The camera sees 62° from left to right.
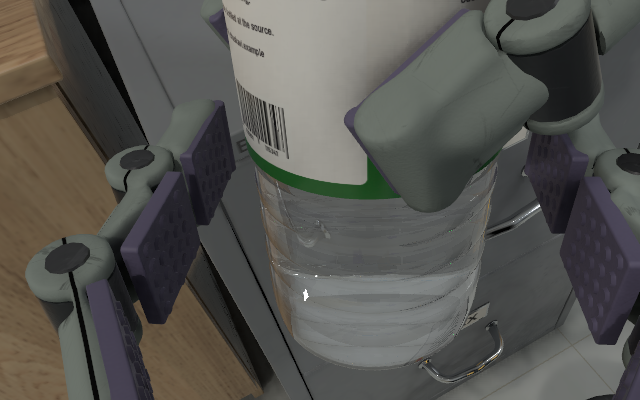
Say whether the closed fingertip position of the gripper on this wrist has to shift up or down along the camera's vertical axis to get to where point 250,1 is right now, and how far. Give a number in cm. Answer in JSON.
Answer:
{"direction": "up", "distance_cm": 2.3}

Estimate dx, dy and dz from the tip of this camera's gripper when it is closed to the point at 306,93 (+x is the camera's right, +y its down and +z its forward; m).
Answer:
(-0.017, -0.008, -0.041)

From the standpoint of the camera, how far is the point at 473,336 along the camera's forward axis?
747mm

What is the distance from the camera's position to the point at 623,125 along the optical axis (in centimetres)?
51.7

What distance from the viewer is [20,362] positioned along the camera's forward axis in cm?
55.5

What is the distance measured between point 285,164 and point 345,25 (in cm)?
3.4

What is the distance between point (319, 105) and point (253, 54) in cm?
1.6

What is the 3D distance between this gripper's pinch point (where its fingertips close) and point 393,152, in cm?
5.7

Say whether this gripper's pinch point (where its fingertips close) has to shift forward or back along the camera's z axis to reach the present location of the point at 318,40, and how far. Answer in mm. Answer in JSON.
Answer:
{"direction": "back", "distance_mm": 49}

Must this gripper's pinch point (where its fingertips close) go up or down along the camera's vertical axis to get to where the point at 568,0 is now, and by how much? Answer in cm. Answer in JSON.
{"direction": "up", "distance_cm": 1.7}

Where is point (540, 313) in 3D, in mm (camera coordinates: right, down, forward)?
(340, 175, 819)

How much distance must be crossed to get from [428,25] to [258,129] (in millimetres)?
42

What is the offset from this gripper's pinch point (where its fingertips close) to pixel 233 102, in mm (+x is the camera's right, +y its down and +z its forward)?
(-67, -47, 181)

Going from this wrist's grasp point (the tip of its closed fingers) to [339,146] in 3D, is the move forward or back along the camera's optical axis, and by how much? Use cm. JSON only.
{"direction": "back", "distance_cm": 3.7}

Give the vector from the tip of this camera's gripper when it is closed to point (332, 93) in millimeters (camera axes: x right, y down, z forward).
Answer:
(-12, -8, -43)

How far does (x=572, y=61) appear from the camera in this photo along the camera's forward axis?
80 millimetres

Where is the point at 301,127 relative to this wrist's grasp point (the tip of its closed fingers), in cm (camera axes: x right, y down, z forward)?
(-1.8, -0.2, -3.6)

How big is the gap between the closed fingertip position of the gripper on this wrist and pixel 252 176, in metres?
0.203

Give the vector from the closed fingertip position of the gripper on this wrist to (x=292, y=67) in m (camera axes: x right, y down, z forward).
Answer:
(-0.019, -0.012, -0.043)

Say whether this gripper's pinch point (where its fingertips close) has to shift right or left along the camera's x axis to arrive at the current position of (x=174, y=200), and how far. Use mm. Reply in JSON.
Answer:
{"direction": "left", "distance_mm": 46}
